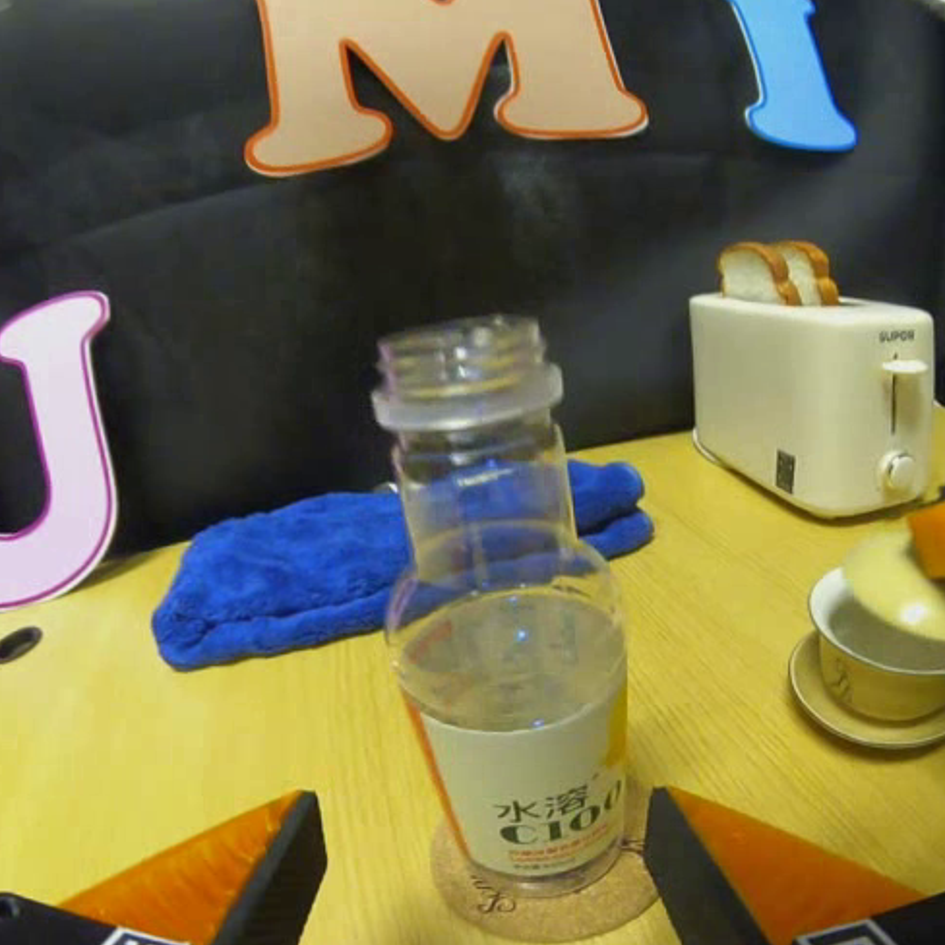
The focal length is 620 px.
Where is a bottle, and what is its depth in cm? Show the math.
Location: (504, 607)
Endpoints: (386, 622), (617, 593)
Span in the image = √((617 − 386)² + (622 − 593)²) = 233 px
Real span ≈ 5.2 cm
Distance = focal length × real span ÷ span in the image = 620 × 5.2 ÷ 233 = 13.8 cm
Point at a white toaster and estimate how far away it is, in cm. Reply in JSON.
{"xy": [814, 370], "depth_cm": 33.7}
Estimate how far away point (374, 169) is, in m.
0.41
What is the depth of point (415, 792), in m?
0.23
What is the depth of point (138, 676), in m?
0.34
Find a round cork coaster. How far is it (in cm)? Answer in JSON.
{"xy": [607, 903], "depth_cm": 16.4}
